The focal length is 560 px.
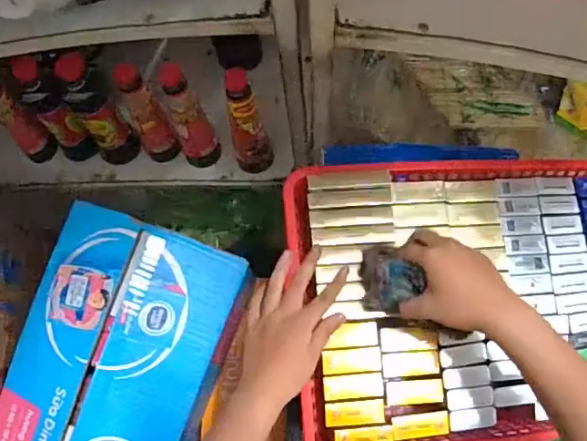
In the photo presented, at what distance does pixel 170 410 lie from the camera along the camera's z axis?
2.145 feet

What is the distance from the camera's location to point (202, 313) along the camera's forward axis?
2.243 feet

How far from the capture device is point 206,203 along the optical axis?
86.4cm

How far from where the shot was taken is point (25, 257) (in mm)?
869

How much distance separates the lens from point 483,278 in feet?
1.435

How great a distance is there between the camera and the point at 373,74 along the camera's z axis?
76.5 centimetres

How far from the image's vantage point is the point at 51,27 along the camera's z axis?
47.2cm

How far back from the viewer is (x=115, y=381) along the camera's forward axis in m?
0.647

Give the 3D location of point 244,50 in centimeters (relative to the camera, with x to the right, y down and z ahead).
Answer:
(-7.3, -26.6, 84.5)

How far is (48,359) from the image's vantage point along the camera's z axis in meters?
0.664
